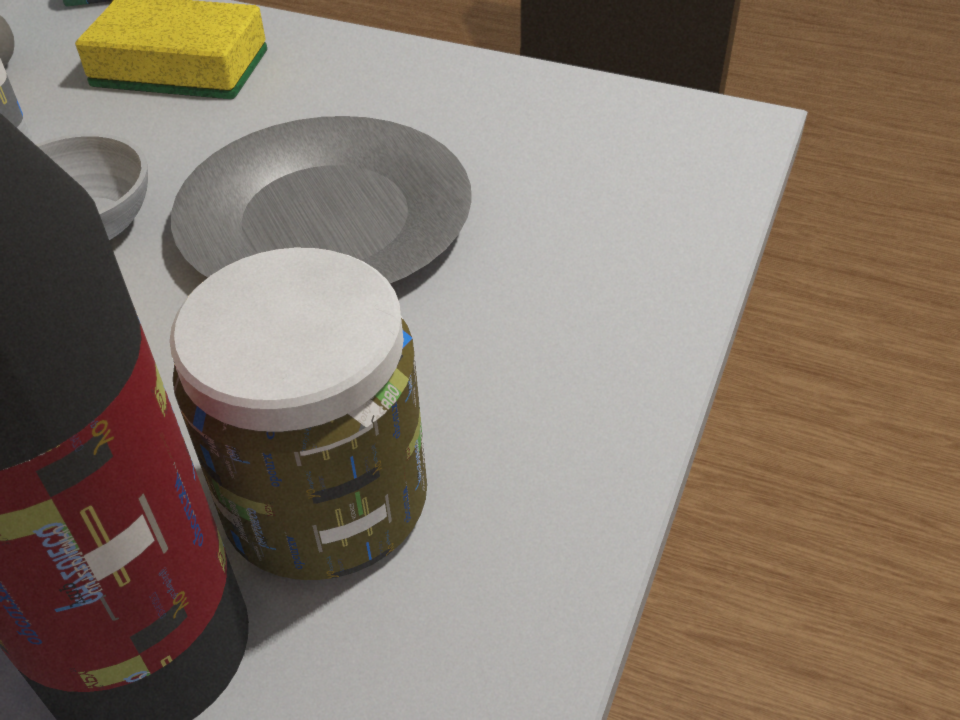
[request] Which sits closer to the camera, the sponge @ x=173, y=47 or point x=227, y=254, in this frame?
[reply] point x=227, y=254
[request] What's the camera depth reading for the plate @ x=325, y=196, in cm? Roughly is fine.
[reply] 54 centimetres
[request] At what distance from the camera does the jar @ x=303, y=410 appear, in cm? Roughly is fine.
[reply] 31 centimetres
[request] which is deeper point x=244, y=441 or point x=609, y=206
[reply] point x=609, y=206
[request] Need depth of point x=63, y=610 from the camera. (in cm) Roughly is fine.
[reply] 28 centimetres
